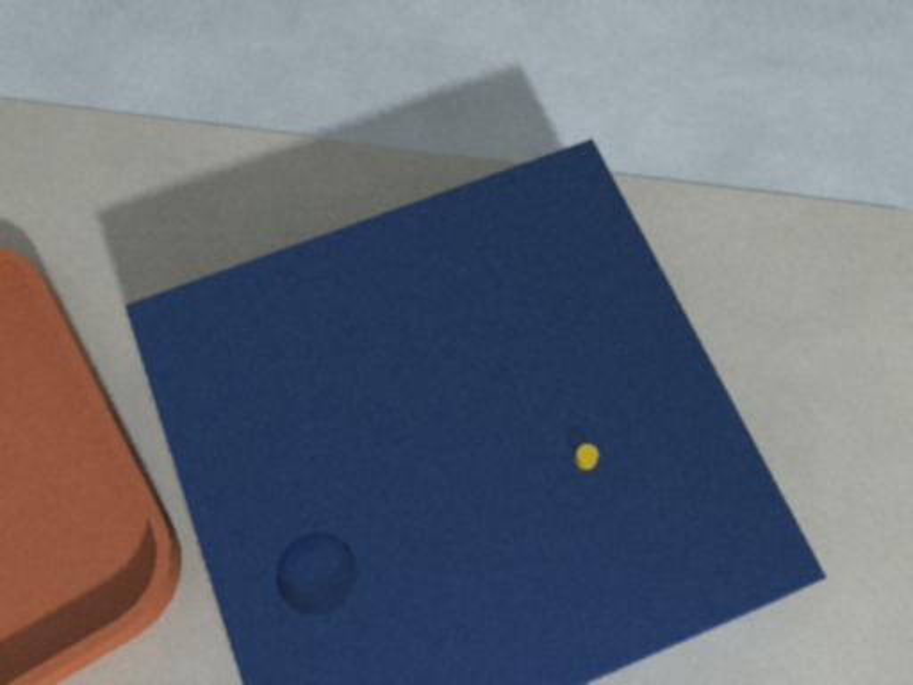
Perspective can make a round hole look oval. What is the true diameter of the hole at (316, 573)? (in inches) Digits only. 1.2
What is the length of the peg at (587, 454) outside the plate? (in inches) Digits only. 0.3
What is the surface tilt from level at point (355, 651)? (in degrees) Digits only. 0
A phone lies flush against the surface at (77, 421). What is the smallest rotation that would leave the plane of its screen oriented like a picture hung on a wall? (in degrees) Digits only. 90
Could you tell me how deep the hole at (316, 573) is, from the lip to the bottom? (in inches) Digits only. 0.4
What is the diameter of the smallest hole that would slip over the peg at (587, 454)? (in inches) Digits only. 0.3
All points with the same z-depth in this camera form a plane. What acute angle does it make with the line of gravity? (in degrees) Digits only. 68
